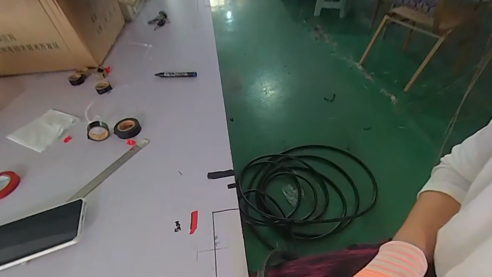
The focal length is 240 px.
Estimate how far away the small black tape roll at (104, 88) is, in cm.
66.4
